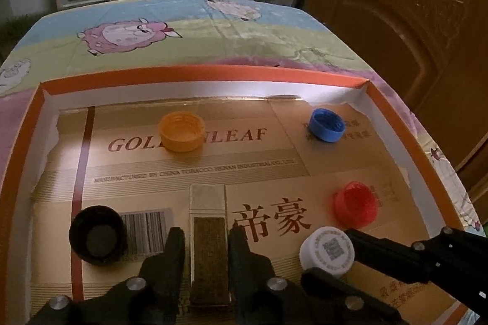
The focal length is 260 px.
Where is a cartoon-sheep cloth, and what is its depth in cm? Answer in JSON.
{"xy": [128, 36], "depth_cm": 27.5}
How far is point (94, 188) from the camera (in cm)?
14.3
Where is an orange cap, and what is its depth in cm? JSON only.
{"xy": [181, 130], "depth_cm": 16.7}
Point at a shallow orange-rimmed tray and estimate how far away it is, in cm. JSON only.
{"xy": [16, 169], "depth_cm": 11.9}
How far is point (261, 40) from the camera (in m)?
0.301
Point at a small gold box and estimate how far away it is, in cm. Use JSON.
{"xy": [208, 240], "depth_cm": 11.3}
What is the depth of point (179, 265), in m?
0.092
